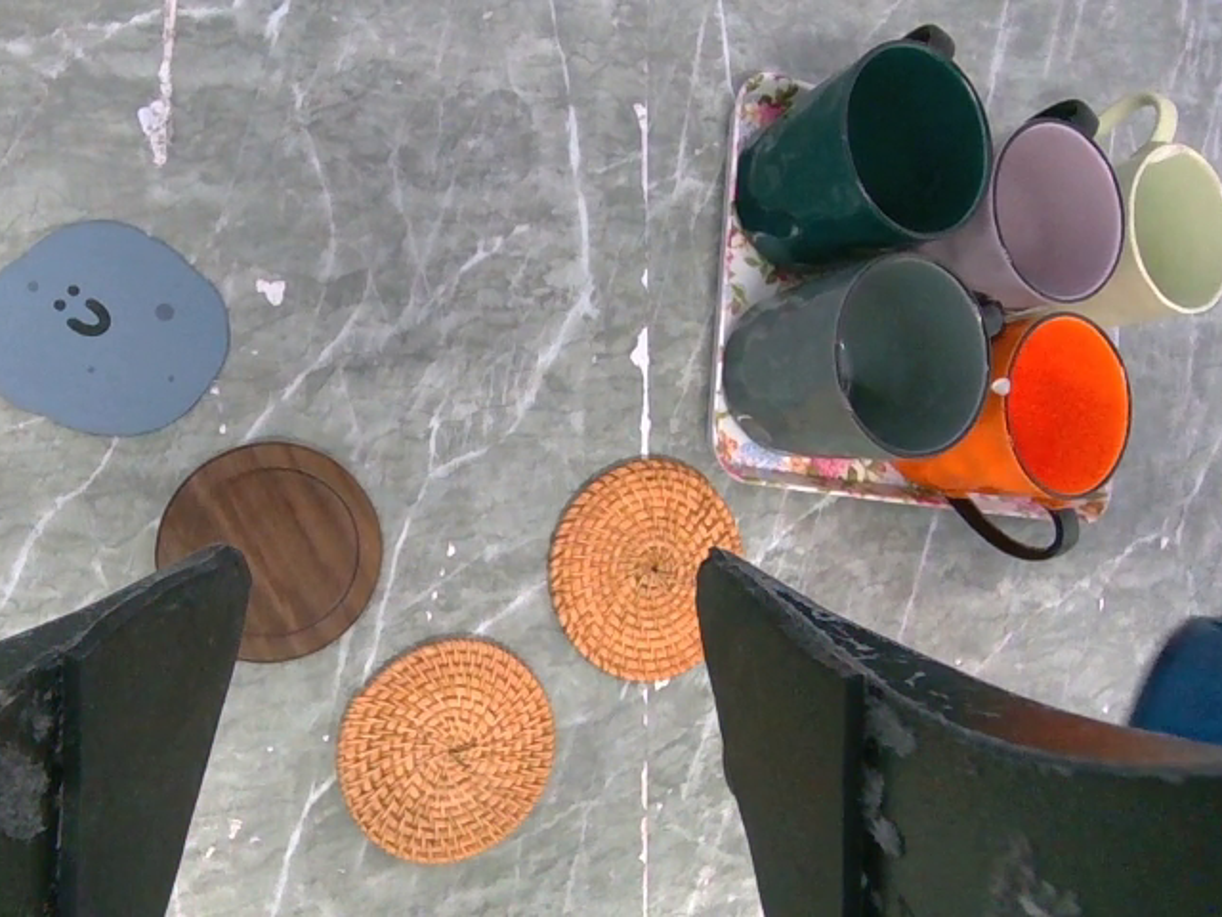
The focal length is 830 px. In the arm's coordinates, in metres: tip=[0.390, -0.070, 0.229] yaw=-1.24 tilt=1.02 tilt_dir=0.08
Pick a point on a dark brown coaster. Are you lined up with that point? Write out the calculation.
Dark brown coaster: pixel (268, 501)
Where the gripper would land if it went straight down: (300, 545)
Offset right in the image: about -0.013 m
Offset up in the image: about 0.017 m
Image right, in the arm's axes = (cos(yaw), sin(yaw)) = (cos(-1.24), sin(-1.24)) = (0.325, -0.946)
Image up, in the arm's axes = (-sin(yaw), cos(yaw)) = (0.946, 0.325)
Move = offset right * image right + offset up * image up = -0.013 * (0.325, -0.946) + 0.017 * (0.946, 0.325) = (0.012, 0.018) m
Target = tip + move = (0.390, -0.070) + (0.012, 0.018) = (0.402, -0.052) m
Length of the move = sqrt(0.012^2 + 0.018^2) = 0.022 m
Lined up (within 0.02 m)? 0.022 >= 0.02, so no
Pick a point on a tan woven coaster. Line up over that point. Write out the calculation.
Tan woven coaster: pixel (449, 717)
Where the gripper would land if it went straight down: (300, 545)
Offset right in the image: about 0.068 m
Offset up in the image: about -0.076 m
Image right, in the arm's axes = (cos(yaw), sin(yaw)) = (cos(-1.24), sin(-1.24)) = (0.325, -0.946)
Image up, in the arm's axes = (-sin(yaw), cos(yaw)) = (0.946, 0.325)
Move = offset right * image right + offset up * image up = 0.068 * (0.325, -0.946) + (-0.076) * (0.946, 0.325) = (-0.050, -0.089) m
Target = tip + move = (0.390, -0.070) + (-0.050, -0.089) = (0.340, -0.159) m
Length of the move = sqrt((-0.050)^2 + (-0.089)^2) = 0.102 m
Lined up before the move (within 0.02 m)? 0.102 >= 0.02, so no
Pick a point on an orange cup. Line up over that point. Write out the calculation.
Orange cup: pixel (1039, 449)
Where the gripper would land if it went straight down: (300, 545)
Offset right in the image: about 0.352 m
Offset up in the image: about 0.048 m
Image right, in the arm's axes = (cos(yaw), sin(yaw)) = (cos(-1.24), sin(-1.24)) = (0.325, -0.946)
Image up, in the arm's axes = (-sin(yaw), cos(yaw)) = (0.946, 0.325)
Move = offset right * image right + offset up * image up = 0.352 * (0.325, -0.946) + 0.048 * (0.946, 0.325) = (0.160, -0.317) m
Target = tip + move = (0.390, -0.070) + (0.160, -0.317) = (0.550, -0.387) m
Length of the move = sqrt(0.160^2 + (-0.317)^2) = 0.355 m
Lined up before the move (within 0.02 m)? 0.355 >= 0.02, so no
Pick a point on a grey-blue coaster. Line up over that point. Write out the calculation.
Grey-blue coaster: pixel (100, 325)
Where the gripper would land if it went straight down: (300, 545)
Offset right in the image: about -0.080 m
Offset up in the image: about 0.085 m
Image right, in the arm's axes = (cos(yaw), sin(yaw)) = (cos(-1.24), sin(-1.24)) = (0.325, -0.946)
Image up, in the arm's axes = (-sin(yaw), cos(yaw)) = (0.946, 0.325)
Move = offset right * image right + offset up * image up = -0.080 * (0.325, -0.946) + 0.085 * (0.946, 0.325) = (0.054, 0.103) m
Target = tip + move = (0.390, -0.070) + (0.054, 0.103) = (0.444, 0.033) m
Length of the move = sqrt(0.054^2 + 0.103^2) = 0.116 m
Lined up before the move (within 0.02 m)? 0.116 >= 0.02, so no
